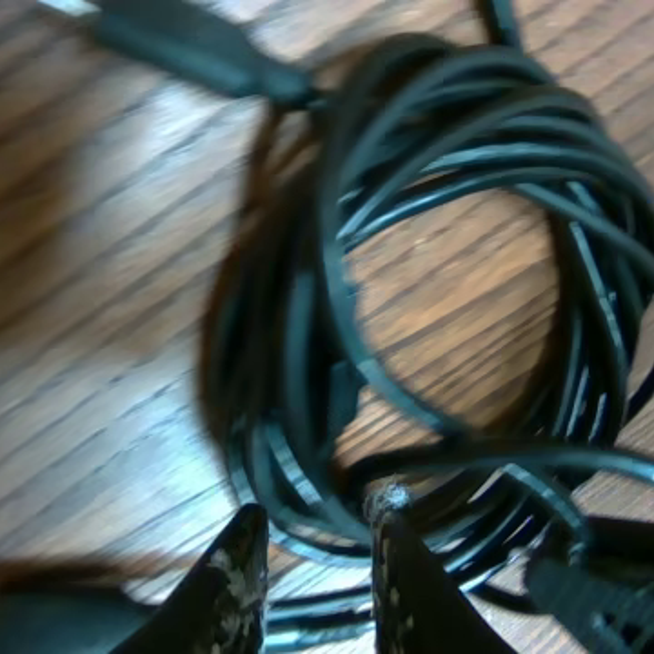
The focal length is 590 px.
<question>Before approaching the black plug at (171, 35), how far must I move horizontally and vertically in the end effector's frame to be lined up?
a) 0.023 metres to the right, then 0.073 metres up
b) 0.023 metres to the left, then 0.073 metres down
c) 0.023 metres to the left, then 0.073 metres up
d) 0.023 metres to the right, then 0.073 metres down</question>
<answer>c</answer>
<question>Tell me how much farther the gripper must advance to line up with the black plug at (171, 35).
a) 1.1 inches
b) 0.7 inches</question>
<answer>a</answer>
